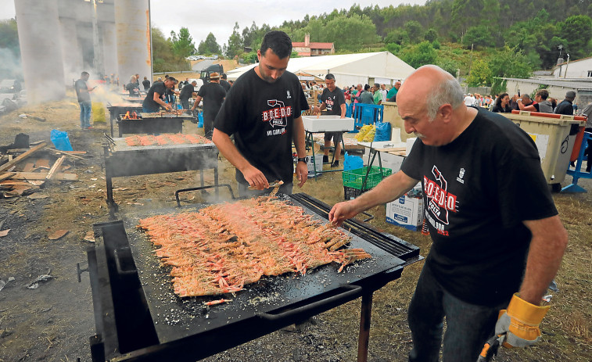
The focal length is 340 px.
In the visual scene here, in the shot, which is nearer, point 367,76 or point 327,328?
point 327,328

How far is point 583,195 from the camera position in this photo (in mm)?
8453

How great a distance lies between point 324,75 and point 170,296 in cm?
2611

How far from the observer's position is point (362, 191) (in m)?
6.91

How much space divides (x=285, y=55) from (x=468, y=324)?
2.56m

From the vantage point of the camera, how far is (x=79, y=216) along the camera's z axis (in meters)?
6.57

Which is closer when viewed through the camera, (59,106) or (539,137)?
(539,137)

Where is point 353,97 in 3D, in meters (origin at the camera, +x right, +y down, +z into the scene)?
(3.27, -4.79, 19.69)

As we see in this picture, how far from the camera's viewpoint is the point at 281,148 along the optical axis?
3656mm

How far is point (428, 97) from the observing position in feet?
5.63

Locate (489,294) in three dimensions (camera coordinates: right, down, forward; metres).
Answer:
(1.07, 0.63, 1.90)

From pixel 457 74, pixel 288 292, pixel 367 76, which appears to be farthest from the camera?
pixel 457 74

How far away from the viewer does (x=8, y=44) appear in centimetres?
3609

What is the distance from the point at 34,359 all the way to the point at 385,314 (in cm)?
354

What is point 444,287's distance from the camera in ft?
6.97

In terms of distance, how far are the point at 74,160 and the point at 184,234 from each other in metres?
9.45

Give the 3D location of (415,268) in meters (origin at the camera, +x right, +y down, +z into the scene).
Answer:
(1.73, 1.26, 4.97)

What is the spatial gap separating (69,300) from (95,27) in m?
52.7

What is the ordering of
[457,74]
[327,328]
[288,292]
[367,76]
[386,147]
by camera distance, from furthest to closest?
[457,74], [367,76], [386,147], [327,328], [288,292]

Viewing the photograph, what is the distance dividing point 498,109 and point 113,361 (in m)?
13.6

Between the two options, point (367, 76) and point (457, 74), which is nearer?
point (367, 76)

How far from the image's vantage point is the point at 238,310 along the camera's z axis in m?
1.70

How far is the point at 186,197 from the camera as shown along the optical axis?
25.4 ft
